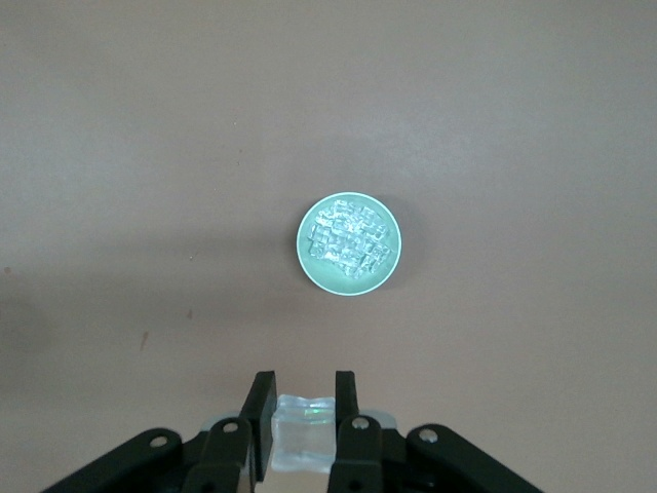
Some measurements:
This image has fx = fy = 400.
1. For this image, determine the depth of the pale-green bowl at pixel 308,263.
Around 53.6 centimetres.
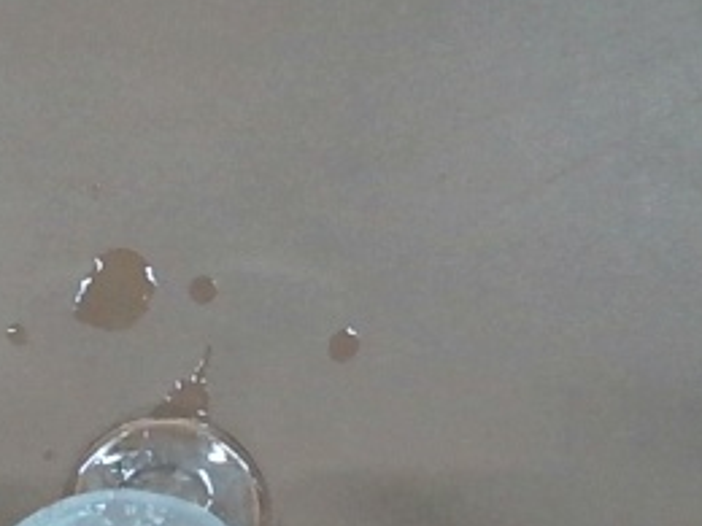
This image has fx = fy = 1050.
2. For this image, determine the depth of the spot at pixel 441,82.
Around 36.6 centimetres.
